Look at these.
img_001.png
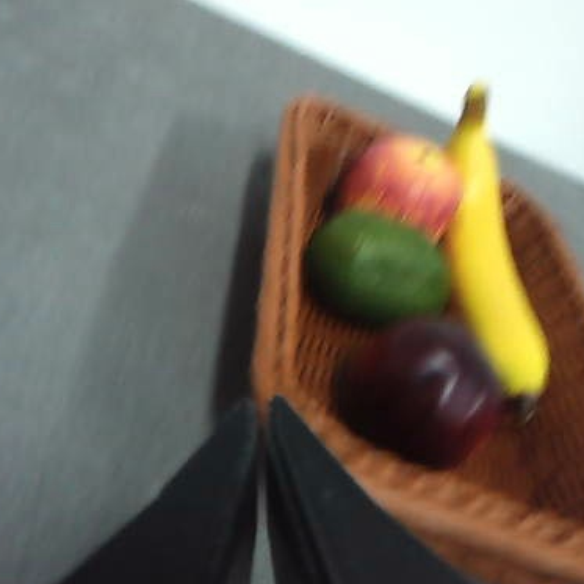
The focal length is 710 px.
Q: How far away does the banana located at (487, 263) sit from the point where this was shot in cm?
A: 40
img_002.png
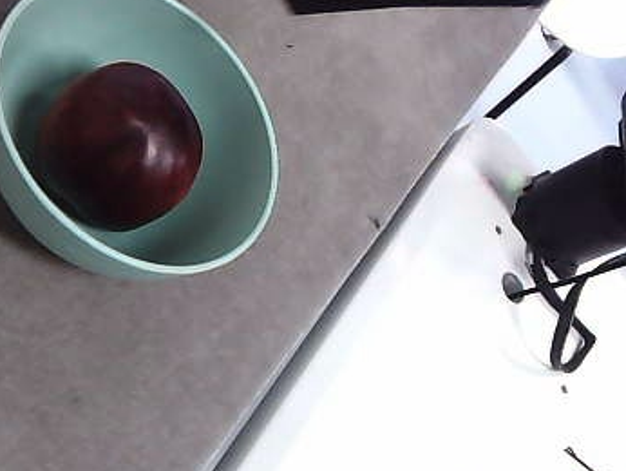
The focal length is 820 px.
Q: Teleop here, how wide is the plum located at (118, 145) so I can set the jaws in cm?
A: 6
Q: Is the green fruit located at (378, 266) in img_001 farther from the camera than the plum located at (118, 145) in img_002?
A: yes
